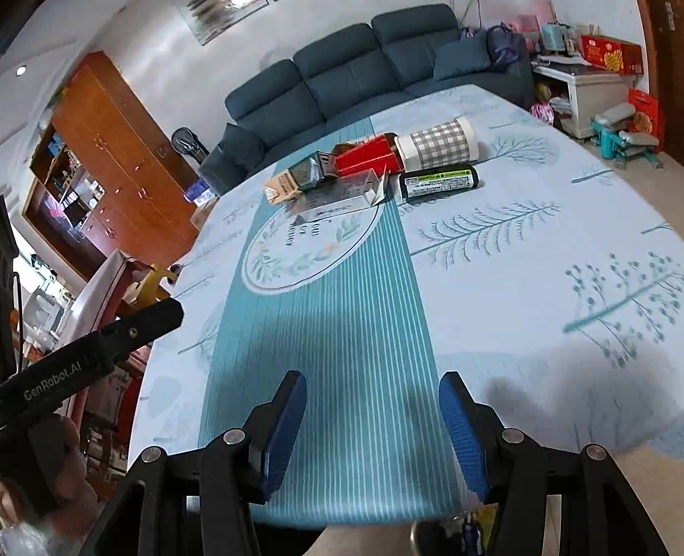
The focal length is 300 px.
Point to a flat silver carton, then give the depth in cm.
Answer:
[344,198], 39.0 cm

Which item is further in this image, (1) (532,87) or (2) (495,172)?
(1) (532,87)

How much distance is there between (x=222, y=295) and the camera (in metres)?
0.419

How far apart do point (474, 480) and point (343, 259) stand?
0.282 m

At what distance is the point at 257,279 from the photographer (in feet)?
1.297

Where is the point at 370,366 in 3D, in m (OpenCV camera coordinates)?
(0.022, 0.070, 0.228)

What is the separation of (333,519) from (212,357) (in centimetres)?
24.9

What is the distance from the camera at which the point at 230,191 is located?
2.549 ft

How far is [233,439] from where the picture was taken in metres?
0.075

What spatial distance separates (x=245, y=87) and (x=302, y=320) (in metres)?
2.452

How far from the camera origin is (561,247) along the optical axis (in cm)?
20.8

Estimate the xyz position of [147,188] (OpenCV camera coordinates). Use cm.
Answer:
(-187.3, -88.8, 233.6)

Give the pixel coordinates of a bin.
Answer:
(448, 545)

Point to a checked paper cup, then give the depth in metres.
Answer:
[439, 143], 0.325 metres

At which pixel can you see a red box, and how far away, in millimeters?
(366, 159), 400 millimeters

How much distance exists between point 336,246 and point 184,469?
1.009 ft

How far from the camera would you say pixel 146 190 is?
234.5cm

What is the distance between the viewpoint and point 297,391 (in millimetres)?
106

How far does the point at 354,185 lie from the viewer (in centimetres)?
39.2

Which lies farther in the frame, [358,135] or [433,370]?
[358,135]

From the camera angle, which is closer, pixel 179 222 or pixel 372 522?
pixel 372 522
